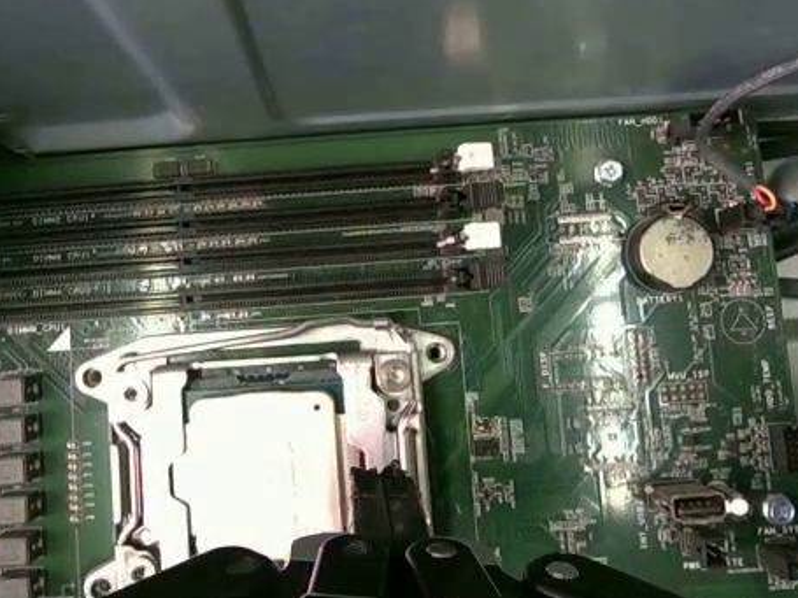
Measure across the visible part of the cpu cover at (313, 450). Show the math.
True span ≈ 8.2 cm
Edges: (112, 468), (423, 441)
Span in pixels = √((423 − 112)² + (468 − 441)²) = 312 px
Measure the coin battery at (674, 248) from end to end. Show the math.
True span ≈ 2.4 cm
Edges: (630, 276), (708, 228)
Span in pixels = √((708 − 630)² + (276 − 228)²) = 92 px
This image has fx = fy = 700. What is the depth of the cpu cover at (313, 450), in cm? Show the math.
Depth = focal length × true span ÷ span in pixels = 700 × 8.2 ÷ 312 = 18.4 cm
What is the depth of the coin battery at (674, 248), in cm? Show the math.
Depth = focal length × true span ÷ span in pixels = 700 × 2.4 ÷ 92 = 18.3 cm
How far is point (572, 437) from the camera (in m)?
0.186
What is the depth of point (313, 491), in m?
0.178
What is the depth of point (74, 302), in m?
0.189
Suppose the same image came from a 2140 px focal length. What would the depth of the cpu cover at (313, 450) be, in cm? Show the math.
Depth = focal length × true span ÷ span in pixels = 2140 × 8.2 ÷ 312 = 56.2 cm
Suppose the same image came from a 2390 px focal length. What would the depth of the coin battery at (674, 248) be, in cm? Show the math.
Depth = focal length × true span ÷ span in pixels = 2390 × 2.4 ÷ 92 = 62.3 cm
